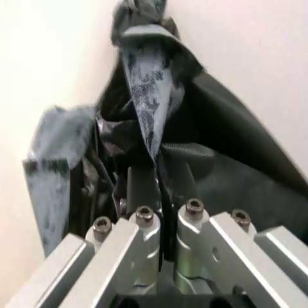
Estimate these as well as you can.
**Question:** depth from camera for the point at x=291, y=58
Use mm.
**Answer:** 273 mm

**Question:** depth from camera for the point at x=106, y=36
Use mm.
**Answer:** 322 mm

**Question:** depth from camera for the point at x=71, y=83
Use mm.
**Answer:** 348 mm

**Question:** depth from camera for the point at x=15, y=13
Use mm.
**Answer:** 353 mm

**Question:** depth from camera for the point at x=11, y=32
Use mm.
**Answer:** 361 mm

**Question:** depth from camera for the point at x=5, y=115
Use mm.
**Answer:** 394 mm

**Question:** From the camera, how far is the point at x=260, y=25? Use mm.
**Answer:** 275 mm

**Question:** need distance the point at x=291, y=58 to the point at x=15, y=13
Use mm.
**Answer:** 437 mm

